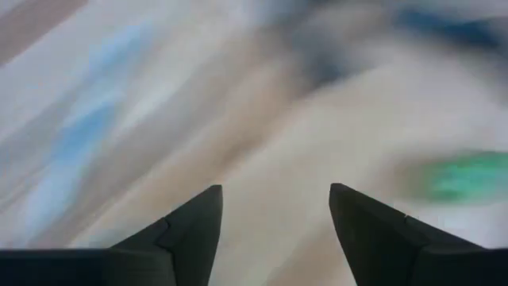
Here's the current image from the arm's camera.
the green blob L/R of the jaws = right
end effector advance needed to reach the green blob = 0.16 metres
